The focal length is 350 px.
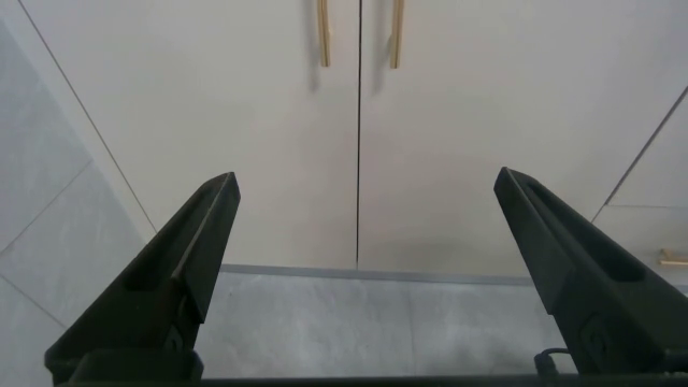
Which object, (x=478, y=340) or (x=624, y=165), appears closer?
(x=624, y=165)

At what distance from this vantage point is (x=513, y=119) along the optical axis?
45.8 centimetres

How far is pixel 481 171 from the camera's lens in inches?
20.40

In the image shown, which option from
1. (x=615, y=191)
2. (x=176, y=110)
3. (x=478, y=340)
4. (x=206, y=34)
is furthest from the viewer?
(x=478, y=340)

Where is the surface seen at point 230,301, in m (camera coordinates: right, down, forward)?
(-0.246, 0.228, 0.765)

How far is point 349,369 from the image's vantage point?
67.5cm

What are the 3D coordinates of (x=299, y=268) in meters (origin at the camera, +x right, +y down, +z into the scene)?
(-0.099, 0.160, 0.791)

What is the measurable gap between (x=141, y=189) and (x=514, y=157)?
572mm

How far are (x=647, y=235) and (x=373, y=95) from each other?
0.55m

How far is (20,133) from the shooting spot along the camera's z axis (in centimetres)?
42.2

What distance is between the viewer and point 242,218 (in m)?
0.60

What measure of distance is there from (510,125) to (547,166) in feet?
0.33

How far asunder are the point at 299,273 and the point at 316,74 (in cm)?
50.2

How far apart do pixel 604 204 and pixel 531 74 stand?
0.948 ft

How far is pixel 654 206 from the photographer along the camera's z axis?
0.56 m

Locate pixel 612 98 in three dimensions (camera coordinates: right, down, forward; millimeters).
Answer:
(332, -121, 433)

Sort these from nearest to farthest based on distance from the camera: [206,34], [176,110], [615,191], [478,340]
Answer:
[206,34] → [176,110] → [615,191] → [478,340]

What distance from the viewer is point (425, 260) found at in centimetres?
67.2

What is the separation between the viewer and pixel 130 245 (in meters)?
0.62

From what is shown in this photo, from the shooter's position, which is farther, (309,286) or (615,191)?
(309,286)

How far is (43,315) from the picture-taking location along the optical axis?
18.48 inches

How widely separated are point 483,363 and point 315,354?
32.5 centimetres
